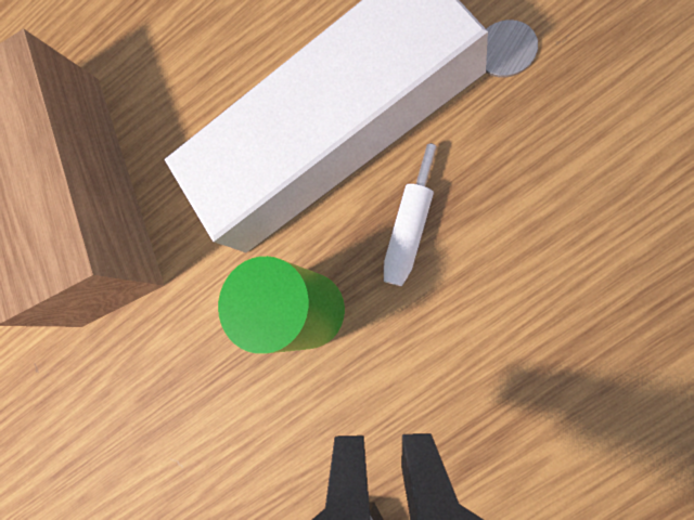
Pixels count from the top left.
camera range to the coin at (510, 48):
182 millimeters.
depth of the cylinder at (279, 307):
146 millimeters.
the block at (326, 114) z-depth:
168 millimeters.
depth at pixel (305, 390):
184 millimeters.
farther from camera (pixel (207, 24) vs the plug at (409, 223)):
Pixel (207, 24).
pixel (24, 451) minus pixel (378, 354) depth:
33 millimeters.
